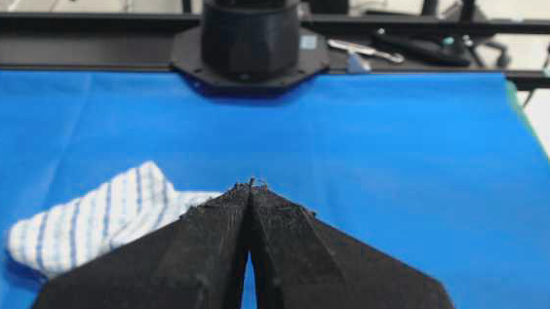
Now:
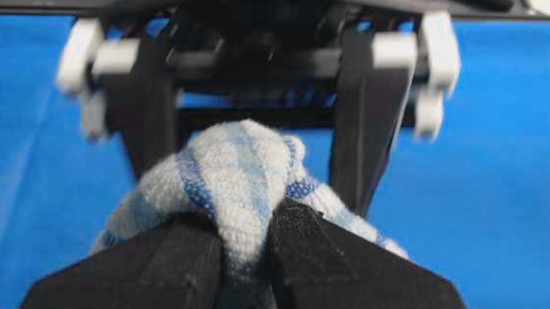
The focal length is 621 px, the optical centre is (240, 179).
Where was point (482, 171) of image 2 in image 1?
[445, 179]
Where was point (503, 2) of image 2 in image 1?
[462, 62]
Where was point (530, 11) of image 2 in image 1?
[485, 68]
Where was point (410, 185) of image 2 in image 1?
[383, 190]
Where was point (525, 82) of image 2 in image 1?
[480, 117]
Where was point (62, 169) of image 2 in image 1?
[85, 179]
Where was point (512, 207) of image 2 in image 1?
[471, 204]
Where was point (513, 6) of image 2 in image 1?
[470, 65]
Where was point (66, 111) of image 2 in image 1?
[88, 139]
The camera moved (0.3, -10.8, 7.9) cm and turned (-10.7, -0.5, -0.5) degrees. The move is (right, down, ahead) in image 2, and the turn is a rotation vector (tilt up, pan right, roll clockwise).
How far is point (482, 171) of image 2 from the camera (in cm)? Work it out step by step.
Match in image 1: (445, 179)
Lens distortion: small
With the camera's turn undone = (445, 179) rotated by (10.7, 0.5, 0.5) degrees = (455, 63)
Parallax in y = 63 − 171 = -108 px
Pixels from centre = 63 − 179 = -116 px
Depth = (focal length × move down − pixels from centre × move ahead) / parallax = (621 × (-10.8) − (-116) × 7.9) / (-108) = (-6706.8 − (-916.4)) / (-108) = -5790.4 / (-108) = 53.6 cm
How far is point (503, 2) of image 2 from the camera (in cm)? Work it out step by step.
Match in image 1: (462, 62)
Lens distortion: small
With the camera's turn undone = (462, 62) rotated by (10.7, 0.5, 0.5) degrees = (482, -62)
Parallax in y = -62 − 2 = -64 px
Pixels from centre = -62 − 179 = -241 px
Depth = (focal length × move down − pixels from centre × move ahead) / parallax = (621 × (-10.8) − (-241) × 7.9) / (-64) = (-6706.8 − (-1903.9)) / (-64) = -4802.9 / (-64) = 75.0 cm
